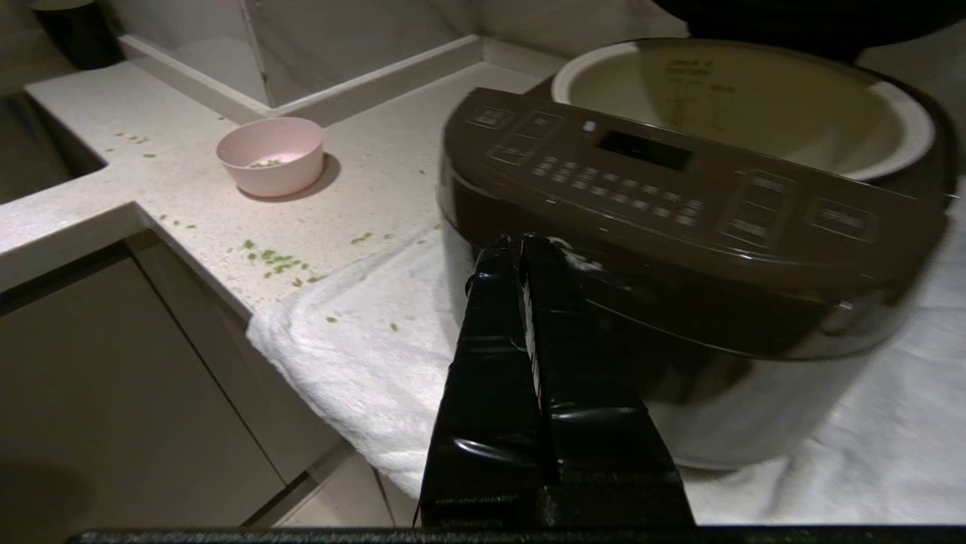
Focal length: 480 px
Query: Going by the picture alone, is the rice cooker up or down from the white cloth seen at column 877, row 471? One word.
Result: Up.
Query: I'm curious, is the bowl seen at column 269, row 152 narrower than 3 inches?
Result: No.
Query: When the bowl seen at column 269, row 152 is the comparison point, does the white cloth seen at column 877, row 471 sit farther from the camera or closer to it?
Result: Closer.
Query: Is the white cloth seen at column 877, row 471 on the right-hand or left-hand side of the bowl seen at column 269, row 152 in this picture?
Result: Right.
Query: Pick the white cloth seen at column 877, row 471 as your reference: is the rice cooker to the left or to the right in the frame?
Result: Left.
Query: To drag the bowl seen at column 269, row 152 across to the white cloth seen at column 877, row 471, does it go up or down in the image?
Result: Down.
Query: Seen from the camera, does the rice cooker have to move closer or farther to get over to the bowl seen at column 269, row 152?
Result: Farther.
